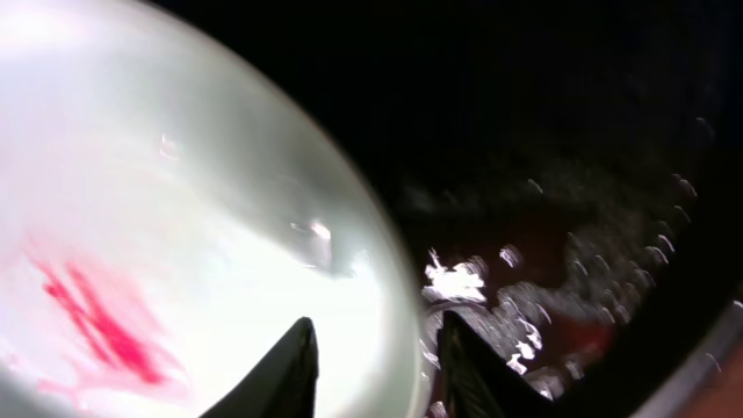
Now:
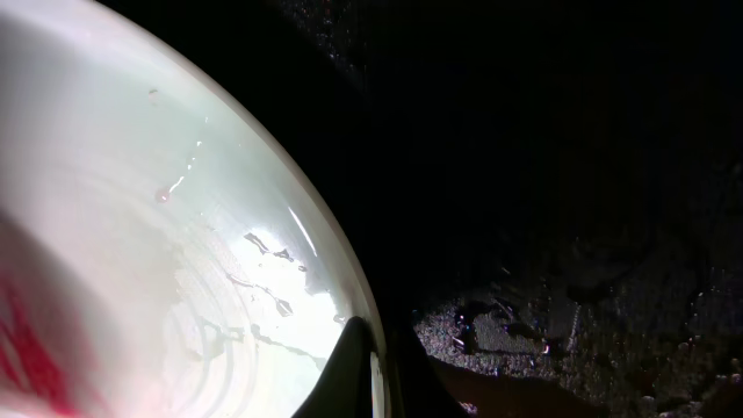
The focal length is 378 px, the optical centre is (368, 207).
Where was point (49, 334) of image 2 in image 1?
[116, 309]
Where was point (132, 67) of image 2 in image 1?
[100, 43]
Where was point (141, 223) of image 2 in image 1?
[151, 178]
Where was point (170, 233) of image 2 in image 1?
[175, 179]
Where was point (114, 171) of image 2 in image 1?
[116, 140]
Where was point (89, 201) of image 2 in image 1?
[108, 175]
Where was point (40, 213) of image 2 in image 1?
[76, 201]
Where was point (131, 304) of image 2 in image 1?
[168, 256]
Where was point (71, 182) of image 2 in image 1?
[89, 164]
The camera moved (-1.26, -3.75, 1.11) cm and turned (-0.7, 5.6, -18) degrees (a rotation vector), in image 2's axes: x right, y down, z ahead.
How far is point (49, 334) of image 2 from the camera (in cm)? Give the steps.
Same point in image 1: (116, 309)
Lens distortion: small
Corrected for the turn = (116, 309) rotated by (0.7, -5.6, 18) degrees = (39, 217)
Disparity in y = 217 - 334 = -117 px
Pixels from centre = 217 - 207 = 10 px
Depth = (focal length * move down - pixels from centre * move ahead) / disparity = (378 * (-3.75) - 10 * 1.11) / (-117) = (-1417.5 - 11.1) / (-117) = -1428.6 / (-117) = 12.2 cm
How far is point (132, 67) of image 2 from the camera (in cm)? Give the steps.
Same point in image 1: (100, 43)
Lens distortion: small
Corrected for the turn = (100, 43) rotated by (0.7, -5.6, 18) degrees = (111, -61)
Disparity in y = -61 - 67 = -128 px
Pixels from centre = -61 - 207 = -268 px
Depth = (focal length * move down - pixels from centre * move ahead) / disparity = (378 * (-3.75) - (-268) * 1.11) / (-128) = (-1417.5 - (-297.48)) / (-128) = -1120.02 / (-128) = 8.8 cm
